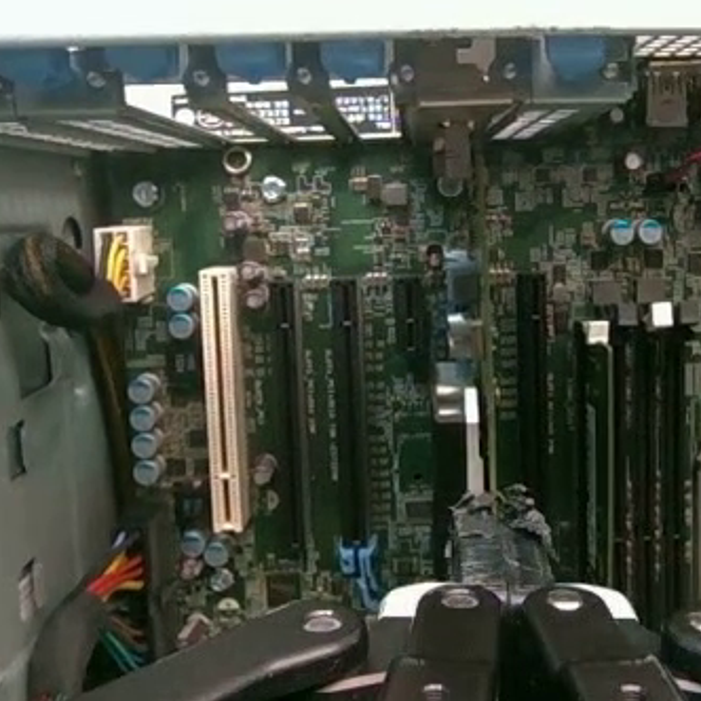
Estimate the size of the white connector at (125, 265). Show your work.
Actual size ≈ 2.3 cm
Edges: (125, 224), (125, 300)
Apparent size = 300 - 224 = 76 px
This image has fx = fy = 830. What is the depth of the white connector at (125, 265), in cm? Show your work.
Depth = focal length · actual size / apparent size = 830 · 2.3 / 76 = 25.1 cm
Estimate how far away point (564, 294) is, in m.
0.280
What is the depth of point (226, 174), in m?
0.273
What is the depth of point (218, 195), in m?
0.273
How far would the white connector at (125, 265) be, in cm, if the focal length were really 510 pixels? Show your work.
Depth = focal length · actual size / apparent size = 510 · 2.3 / 76 = 15.4 cm
